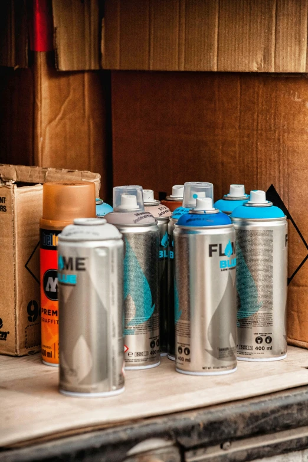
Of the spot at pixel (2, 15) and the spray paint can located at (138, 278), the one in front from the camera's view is the spray paint can located at (138, 278).
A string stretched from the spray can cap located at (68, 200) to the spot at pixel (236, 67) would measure 30cm.
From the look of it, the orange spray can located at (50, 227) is 117cm from the camera.
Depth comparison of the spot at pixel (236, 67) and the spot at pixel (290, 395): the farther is the spot at pixel (236, 67).
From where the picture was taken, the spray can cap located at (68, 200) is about 116cm away.
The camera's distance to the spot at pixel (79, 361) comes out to 107cm.
